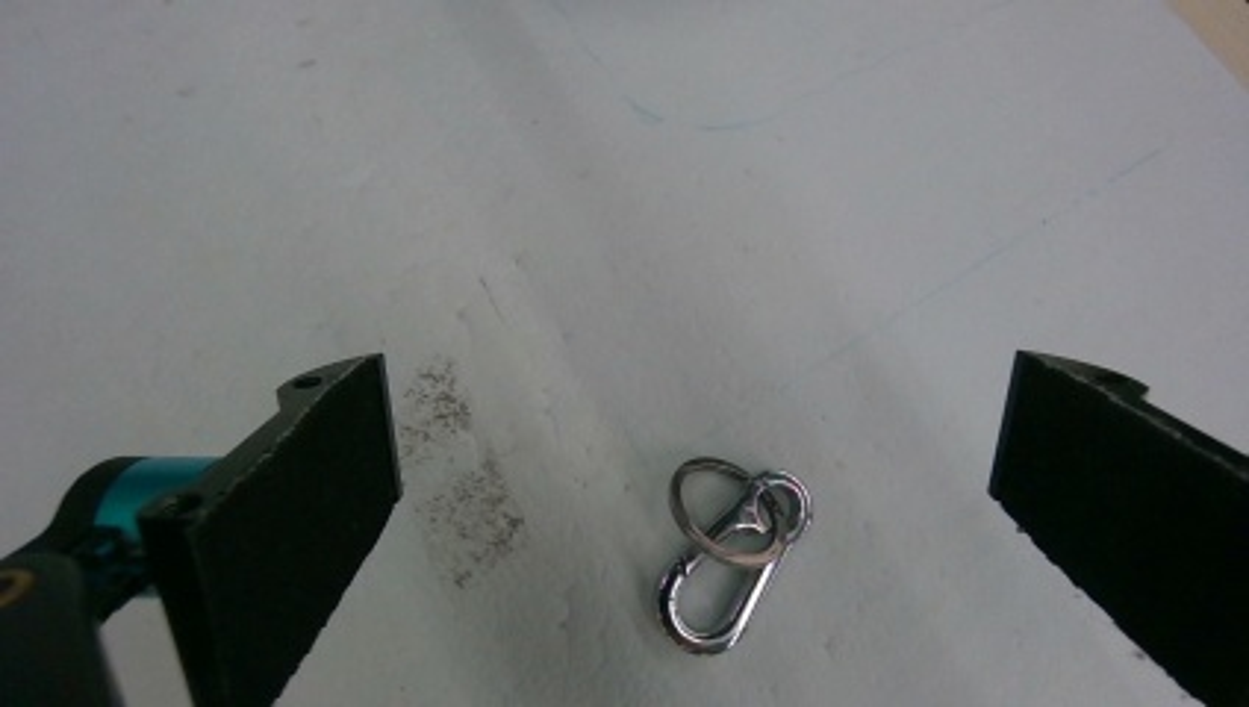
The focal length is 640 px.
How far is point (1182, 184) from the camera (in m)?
0.209
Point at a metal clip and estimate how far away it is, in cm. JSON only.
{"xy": [779, 522], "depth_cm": 15.4}
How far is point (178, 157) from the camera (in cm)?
17.0
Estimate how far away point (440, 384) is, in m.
0.161
